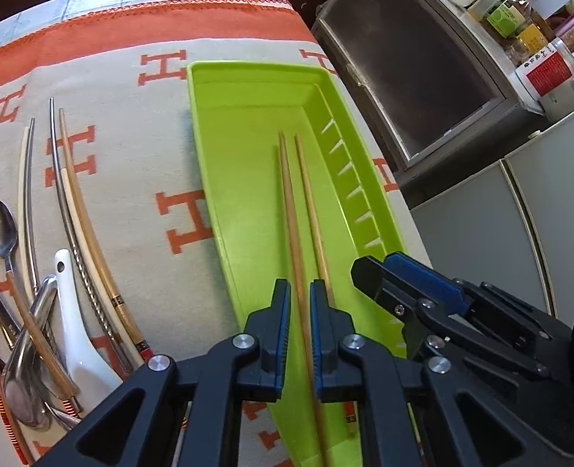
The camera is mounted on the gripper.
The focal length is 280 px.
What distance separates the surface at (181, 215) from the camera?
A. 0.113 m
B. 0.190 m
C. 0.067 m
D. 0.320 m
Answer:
B
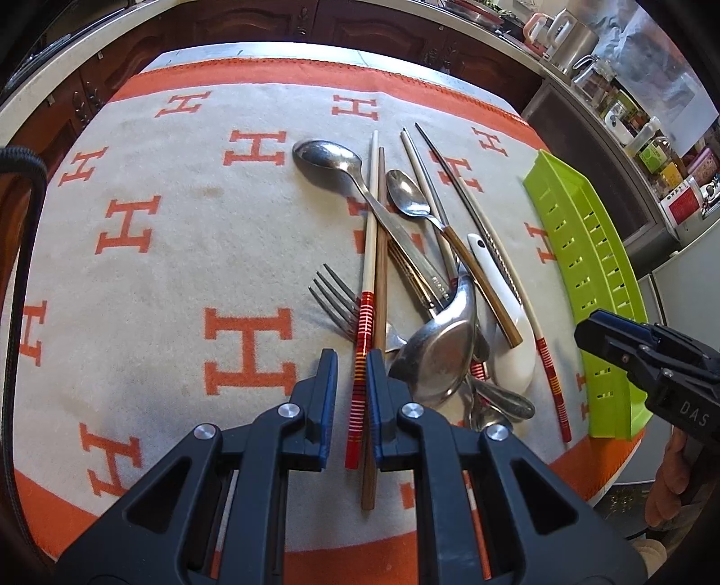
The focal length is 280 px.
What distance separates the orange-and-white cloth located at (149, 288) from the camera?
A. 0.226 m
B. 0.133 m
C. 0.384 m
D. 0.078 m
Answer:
B
